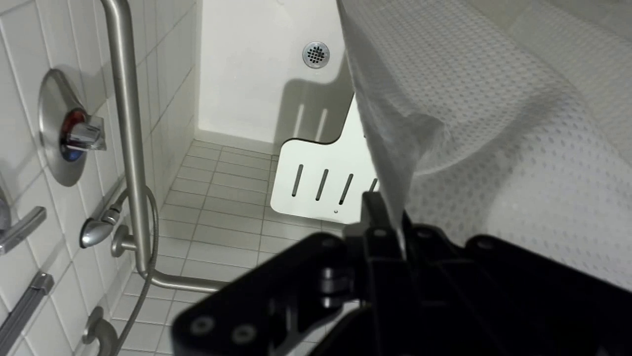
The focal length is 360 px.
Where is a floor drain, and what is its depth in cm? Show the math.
Position in the image: (316, 55)
Edge pixels: (302, 55), (330, 55)
Span in the image = 330 - 302 = 28 px
Actual span ≈ 11.7 cm
Distance from the camera = focal length · actual span / span in the image = 360 · 11.7 / 28 = 150.4 cm
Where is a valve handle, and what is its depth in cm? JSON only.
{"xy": [79, 136], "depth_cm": 58.9}
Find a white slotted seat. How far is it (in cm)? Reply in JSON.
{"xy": [316, 183], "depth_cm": 131.7}
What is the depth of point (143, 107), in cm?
97.5
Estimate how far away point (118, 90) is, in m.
0.661
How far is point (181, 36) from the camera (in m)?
1.207
